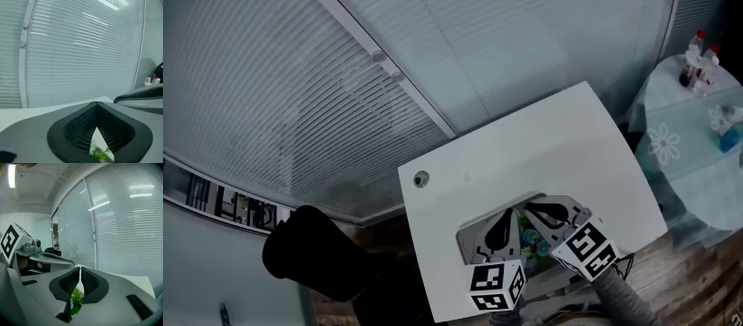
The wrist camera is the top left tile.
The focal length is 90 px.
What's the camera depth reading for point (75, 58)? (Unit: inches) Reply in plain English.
It's roughly 22.7 in from the lens.
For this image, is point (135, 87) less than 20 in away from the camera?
No.
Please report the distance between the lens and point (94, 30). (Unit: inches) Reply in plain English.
About 21.3 in.
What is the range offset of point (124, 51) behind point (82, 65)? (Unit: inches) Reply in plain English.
About 4.8 in further away.
